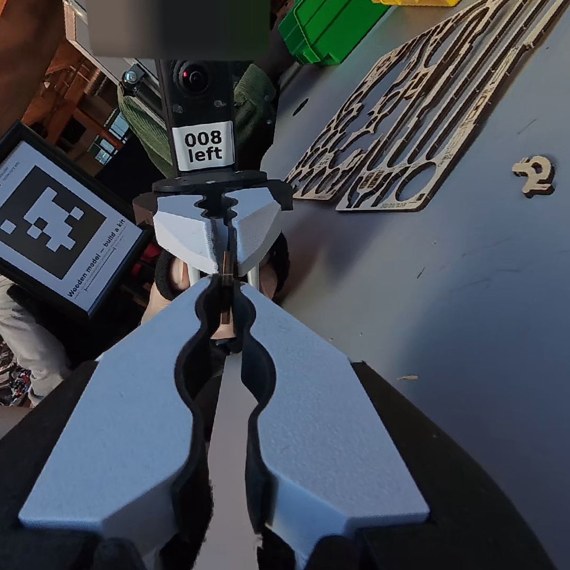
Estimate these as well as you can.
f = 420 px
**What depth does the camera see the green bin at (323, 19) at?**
Around 66.0cm

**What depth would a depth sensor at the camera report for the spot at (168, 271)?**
Around 22.4cm

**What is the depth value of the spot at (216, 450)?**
Around 23.3cm

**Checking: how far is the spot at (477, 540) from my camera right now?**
Around 6.3cm

